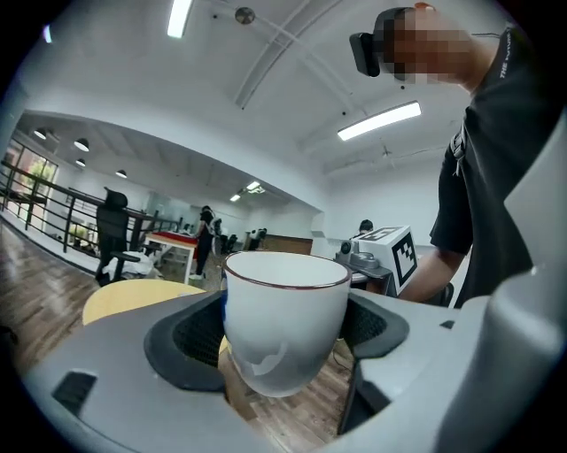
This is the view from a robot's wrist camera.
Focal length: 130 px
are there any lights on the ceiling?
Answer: yes, there are several
Can you tell how far the cup located at (283, 318) is from the camera?
Answer: ~0.05 metres
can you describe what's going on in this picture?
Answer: a gripper is holding a white cup with a thin brown rim, seen through a fisheye lens. on the right, someone in a dark t-shirt with a headset on their head stands next to a device with black and white square markers. behind them is a big white room with a wood-look floor, a black office chair, railings and a few other people.
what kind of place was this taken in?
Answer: a large indoor workspace or lab
